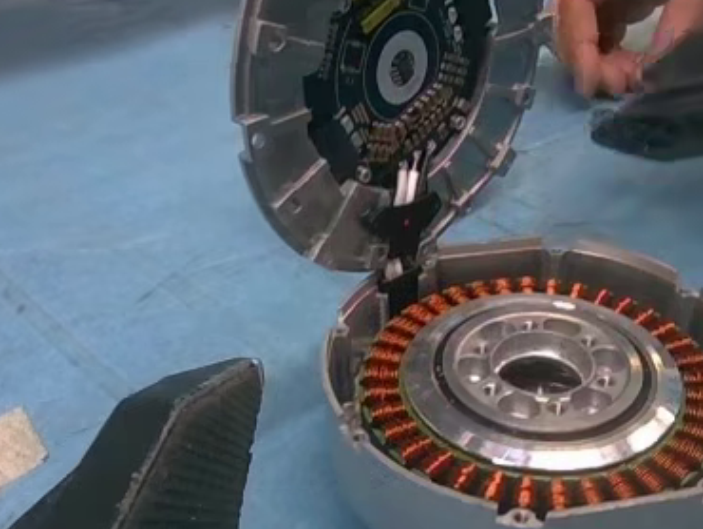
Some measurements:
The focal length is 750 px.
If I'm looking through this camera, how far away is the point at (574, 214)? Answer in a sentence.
The picture puts the point at (574, 214) at a depth of 27.5 cm.

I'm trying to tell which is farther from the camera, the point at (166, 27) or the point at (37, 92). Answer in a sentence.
Of the two, the point at (166, 27) and the point at (37, 92), the farther is the point at (166, 27).

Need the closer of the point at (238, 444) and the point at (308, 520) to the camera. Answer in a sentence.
Between the point at (238, 444) and the point at (308, 520), the one more in the foreground is the point at (238, 444).

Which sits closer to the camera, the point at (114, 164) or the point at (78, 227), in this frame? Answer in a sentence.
Out of the point at (114, 164) and the point at (78, 227), closest to the camera is the point at (78, 227).

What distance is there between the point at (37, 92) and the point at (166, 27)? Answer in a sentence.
The 3D distance between the point at (37, 92) and the point at (166, 27) comes to 12.2 cm.

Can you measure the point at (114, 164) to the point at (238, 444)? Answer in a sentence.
The 3D distance between the point at (114, 164) and the point at (238, 444) comes to 25.6 cm.

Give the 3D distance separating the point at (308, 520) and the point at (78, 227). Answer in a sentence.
A string stretched from the point at (308, 520) to the point at (78, 227) would measure 16.5 cm.

